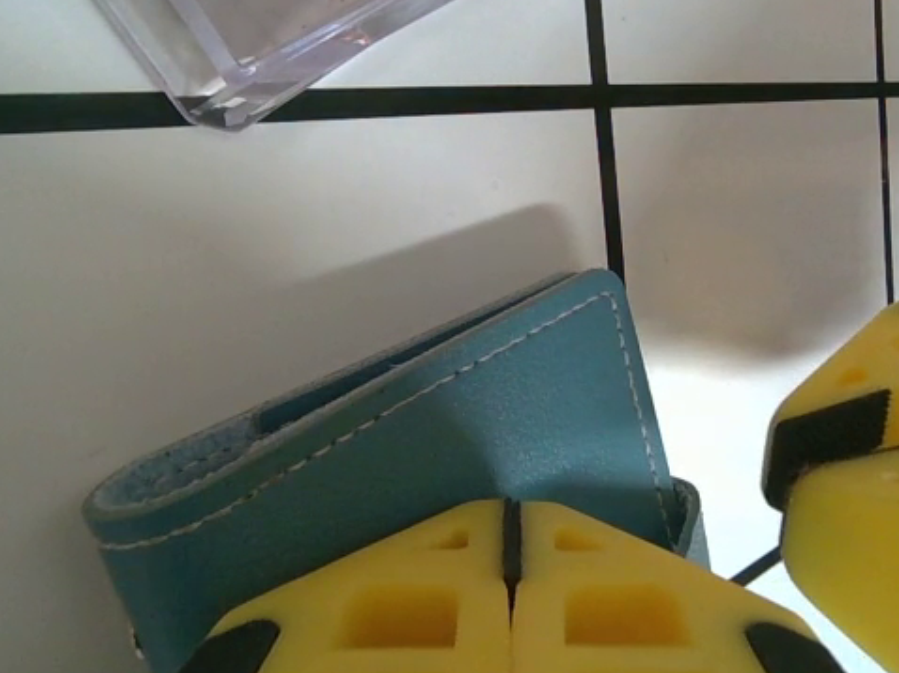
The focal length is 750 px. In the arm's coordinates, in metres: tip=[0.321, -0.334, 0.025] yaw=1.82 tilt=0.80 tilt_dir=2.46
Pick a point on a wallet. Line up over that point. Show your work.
Wallet: at (518, 401)
Where the gripper would land: (432, 503)
Offset right in the image ~ 0.002 m
Offset up in the image ~ 0.017 m
Image right, in the arm's axes = (cos(yaw), sin(yaw)) = (cos(1.82), sin(1.82)) = (-0.247, 0.969)
Image up, in the arm's axes = (-sin(yaw), cos(yaw)) = (-0.969, -0.247)
Move = offset right * image right + offset up * image up = 0.002 * (-0.247, 0.969) + 0.017 * (-0.969, -0.247) = (-0.017, -0.002) m
Target = tip + move = (0.321, -0.334) + (-0.017, -0.002) = (0.304, -0.336) m
Length of the move = sqrt((-0.017)**2 + (-0.002)**2) = 0.017 m
Lined up to begin with (within 0.02 m)? 0.017 < 0.02, so yes
